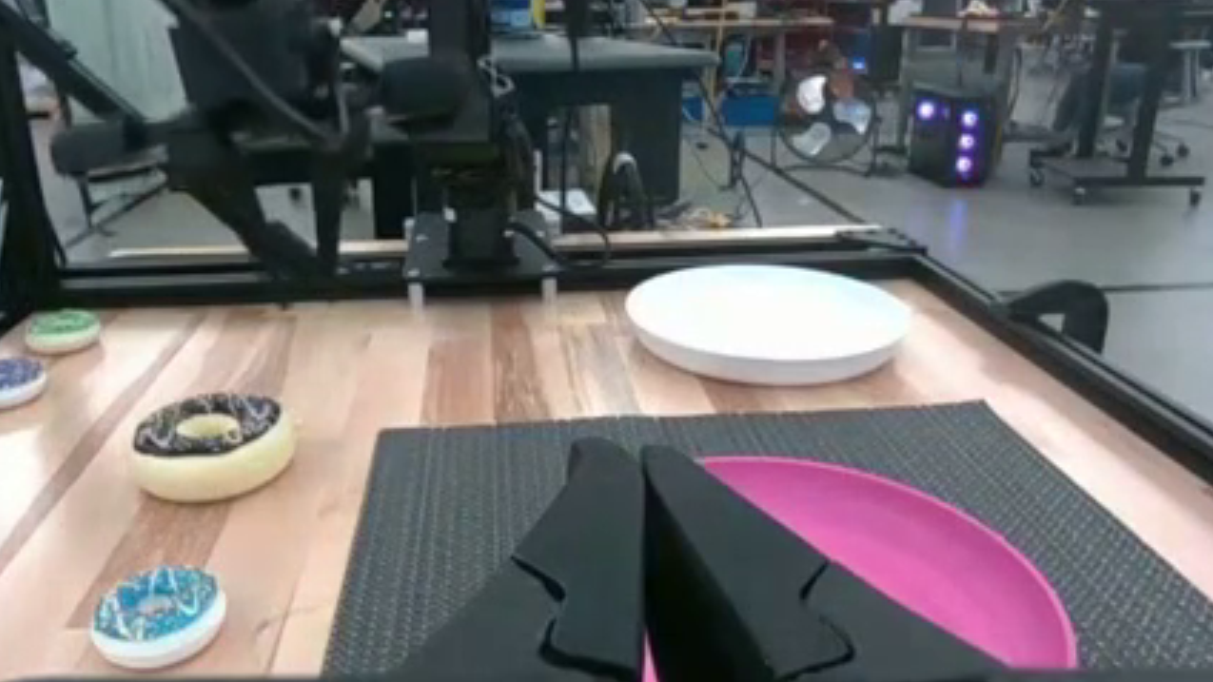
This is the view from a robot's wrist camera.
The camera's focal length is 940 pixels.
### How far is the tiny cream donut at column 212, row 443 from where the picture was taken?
Close to 46.0 cm.

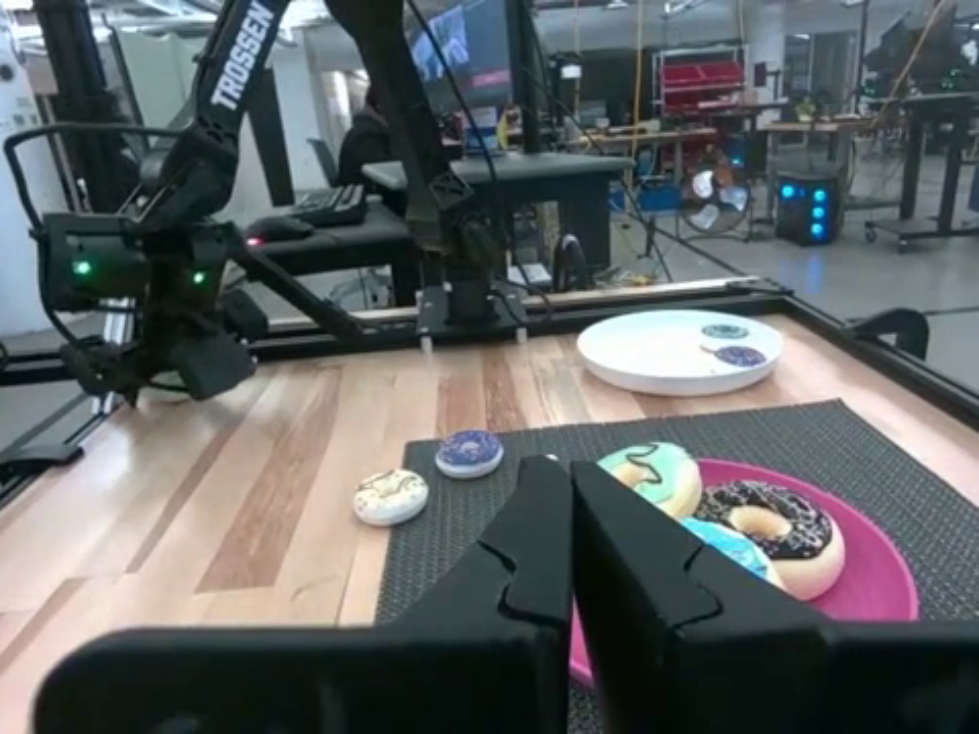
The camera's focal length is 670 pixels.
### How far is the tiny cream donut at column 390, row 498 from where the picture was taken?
Close to 42.8 cm.

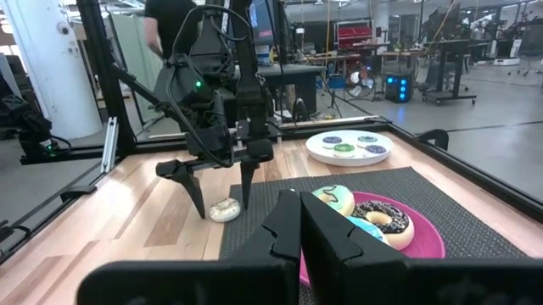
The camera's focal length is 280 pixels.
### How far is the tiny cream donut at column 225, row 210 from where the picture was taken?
Close to 42.4 cm.

